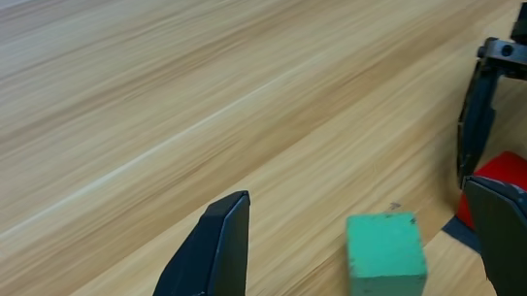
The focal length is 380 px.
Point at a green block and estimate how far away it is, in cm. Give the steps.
Pixel: (385, 258)
Endpoints: (347, 262), (425, 258)
Span in the image = √((425 − 347)² + (262 − 258)²) = 78 px
Physical span ≈ 4.2 cm
Depth = focal length × physical span / span in the image = 380 × 4.2 / 78 = 20.5 cm
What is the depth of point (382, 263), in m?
0.203
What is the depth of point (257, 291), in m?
0.236
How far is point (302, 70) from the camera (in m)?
0.387
